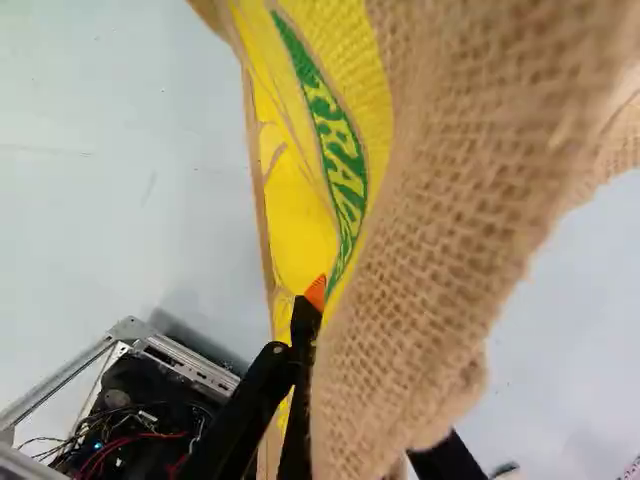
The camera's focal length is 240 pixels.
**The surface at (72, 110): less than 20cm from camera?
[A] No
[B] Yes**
A

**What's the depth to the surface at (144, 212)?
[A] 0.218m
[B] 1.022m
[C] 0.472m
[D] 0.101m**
C

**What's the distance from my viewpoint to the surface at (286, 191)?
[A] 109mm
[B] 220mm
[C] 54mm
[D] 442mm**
B

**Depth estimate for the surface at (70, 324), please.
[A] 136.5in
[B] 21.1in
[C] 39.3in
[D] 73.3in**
B

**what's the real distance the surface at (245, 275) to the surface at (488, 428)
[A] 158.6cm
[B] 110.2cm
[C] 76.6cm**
C

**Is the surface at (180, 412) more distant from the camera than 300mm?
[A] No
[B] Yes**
B

